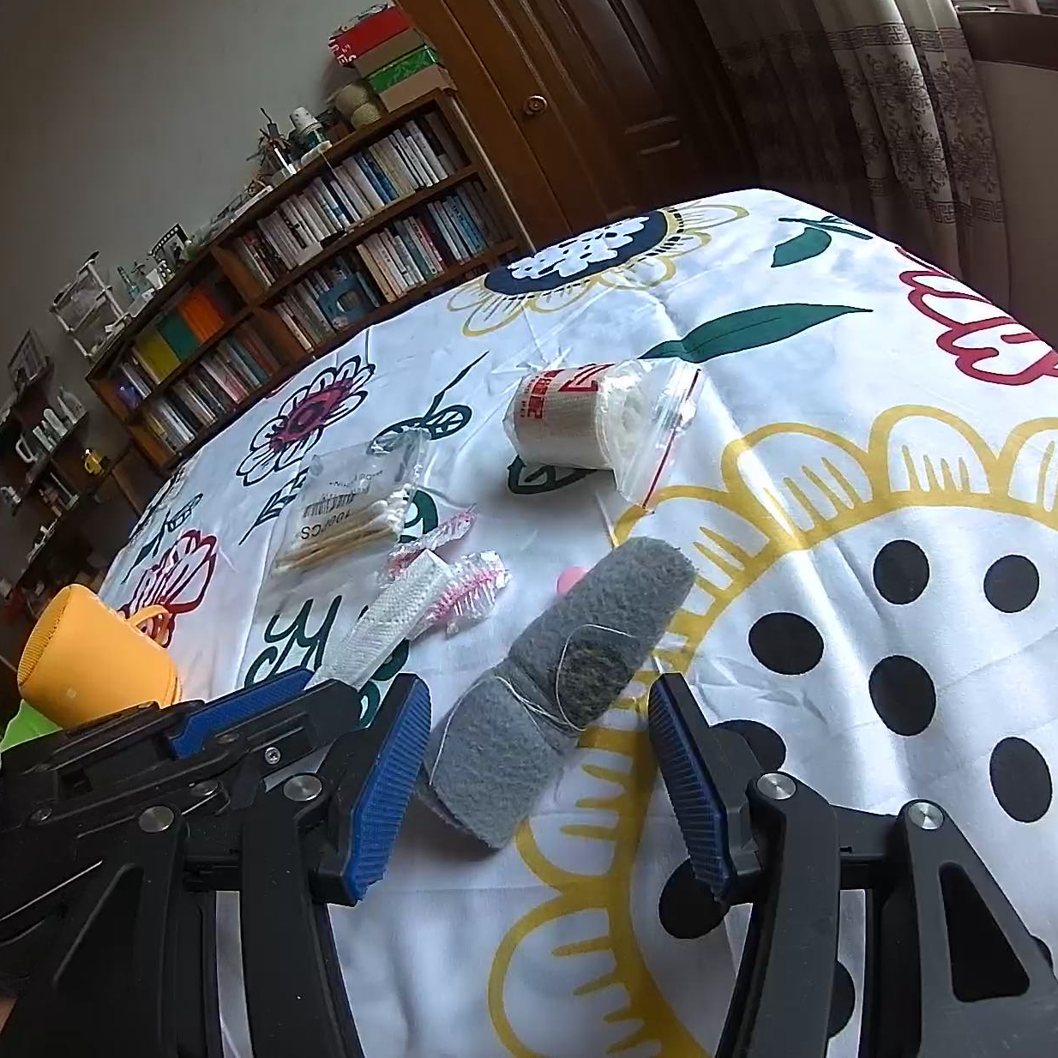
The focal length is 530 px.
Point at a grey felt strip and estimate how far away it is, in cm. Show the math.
Location: (583, 656)
Endpoints: (511, 643), (600, 718)
Apparent span = sqrt((600 - 511)^2 + (718 - 643)^2) = 116 px
Actual span: about 2.9 cm
Depth = focal length * actual span / apparent span = 530 * 2.9 / 116 = 13.2 cm
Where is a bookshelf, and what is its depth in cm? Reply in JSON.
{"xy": [334, 261], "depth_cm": 133.7}
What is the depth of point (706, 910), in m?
0.089
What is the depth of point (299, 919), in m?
0.049
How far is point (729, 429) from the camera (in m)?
0.177
